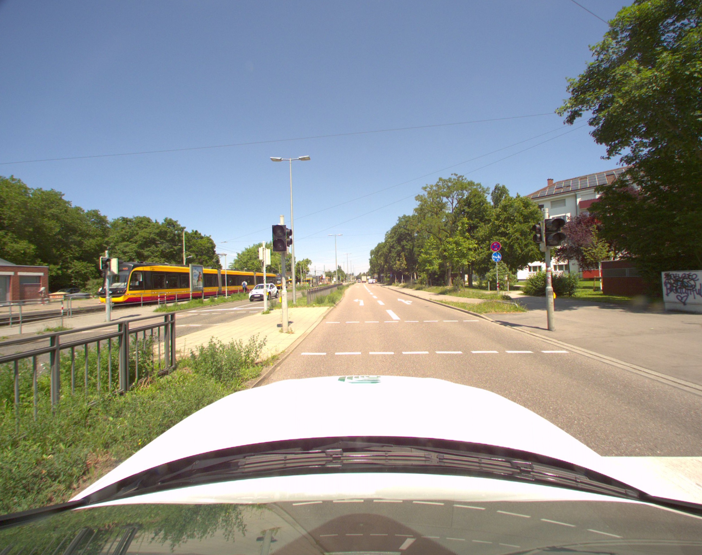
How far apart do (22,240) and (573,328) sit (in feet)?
235

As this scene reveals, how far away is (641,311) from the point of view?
30.4 feet

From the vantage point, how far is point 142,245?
164ft

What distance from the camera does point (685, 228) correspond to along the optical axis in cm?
960

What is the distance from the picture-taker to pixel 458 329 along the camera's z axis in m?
7.80

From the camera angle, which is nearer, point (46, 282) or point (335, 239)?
point (46, 282)

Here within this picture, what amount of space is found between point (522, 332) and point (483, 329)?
0.97m

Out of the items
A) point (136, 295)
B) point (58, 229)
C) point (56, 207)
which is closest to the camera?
point (136, 295)

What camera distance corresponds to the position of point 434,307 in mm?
13941

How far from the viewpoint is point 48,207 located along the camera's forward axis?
184ft

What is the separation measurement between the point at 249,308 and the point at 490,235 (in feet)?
94.6

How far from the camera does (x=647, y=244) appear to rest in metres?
10.8

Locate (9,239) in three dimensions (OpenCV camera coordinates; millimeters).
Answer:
(-56415, -5841, 42816)

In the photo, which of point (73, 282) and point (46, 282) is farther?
point (73, 282)

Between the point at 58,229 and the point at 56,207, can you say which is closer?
the point at 58,229

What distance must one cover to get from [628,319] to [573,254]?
27.8 m

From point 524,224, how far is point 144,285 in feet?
115

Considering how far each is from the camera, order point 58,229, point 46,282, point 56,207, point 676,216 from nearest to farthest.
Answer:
point 676,216
point 46,282
point 58,229
point 56,207

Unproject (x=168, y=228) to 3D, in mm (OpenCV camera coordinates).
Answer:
(-38696, -9631, 54087)

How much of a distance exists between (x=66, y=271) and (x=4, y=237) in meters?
23.6

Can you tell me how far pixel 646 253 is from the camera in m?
11.3

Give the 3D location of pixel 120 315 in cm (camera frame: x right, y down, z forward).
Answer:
(-1258, 207, 1401)

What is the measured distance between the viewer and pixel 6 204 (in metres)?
41.7
